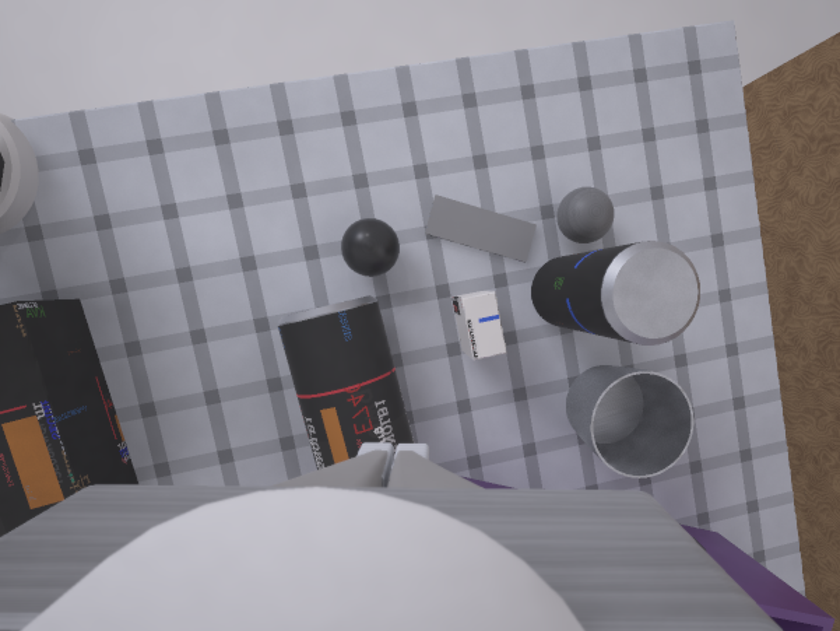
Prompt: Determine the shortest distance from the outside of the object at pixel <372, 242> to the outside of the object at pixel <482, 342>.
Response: Approx. 5cm.

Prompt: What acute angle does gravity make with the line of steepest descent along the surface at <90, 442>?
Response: Approx. 0°.

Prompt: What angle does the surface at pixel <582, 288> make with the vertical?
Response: Approx. 0°.

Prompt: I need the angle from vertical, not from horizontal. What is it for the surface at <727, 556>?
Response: Approx. 0°.

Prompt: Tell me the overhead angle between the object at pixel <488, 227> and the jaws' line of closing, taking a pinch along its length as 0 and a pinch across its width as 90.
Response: Approx. 14°.

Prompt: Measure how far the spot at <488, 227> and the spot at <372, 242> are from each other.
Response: Approx. 9cm.

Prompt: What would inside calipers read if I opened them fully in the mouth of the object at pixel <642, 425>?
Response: Approx. 7cm.

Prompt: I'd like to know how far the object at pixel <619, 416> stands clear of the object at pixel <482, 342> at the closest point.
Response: Approx. 7cm.

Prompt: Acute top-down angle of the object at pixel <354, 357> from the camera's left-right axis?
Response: Approx. 76°.

